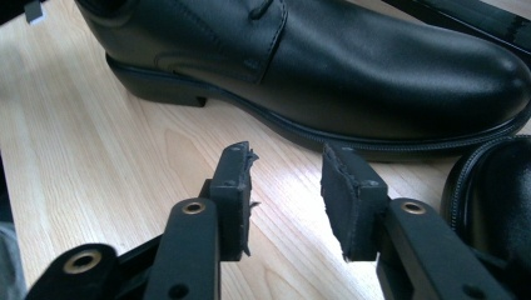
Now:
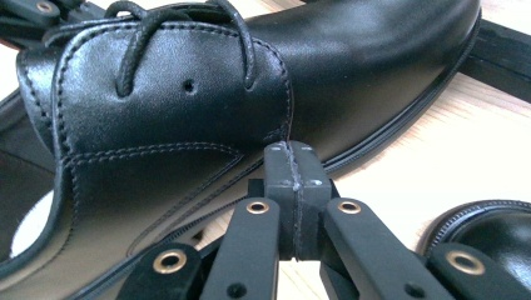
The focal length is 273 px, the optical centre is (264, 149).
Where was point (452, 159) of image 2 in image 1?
hidden
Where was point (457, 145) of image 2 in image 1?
hidden
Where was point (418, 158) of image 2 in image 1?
hidden
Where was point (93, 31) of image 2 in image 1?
out of view
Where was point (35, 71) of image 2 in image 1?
out of view
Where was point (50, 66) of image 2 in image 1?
out of view
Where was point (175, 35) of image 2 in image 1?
out of view
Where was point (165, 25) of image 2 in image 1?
out of view
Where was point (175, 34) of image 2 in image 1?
out of view
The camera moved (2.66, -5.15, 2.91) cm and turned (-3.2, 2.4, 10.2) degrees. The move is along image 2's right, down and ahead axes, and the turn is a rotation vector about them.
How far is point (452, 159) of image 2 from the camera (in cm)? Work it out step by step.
Match in image 1: hidden, so can't triangulate
Depth ≈ 14.0 cm
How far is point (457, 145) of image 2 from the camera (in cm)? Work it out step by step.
Match in image 1: hidden, so can't triangulate
Depth ≈ 14.3 cm
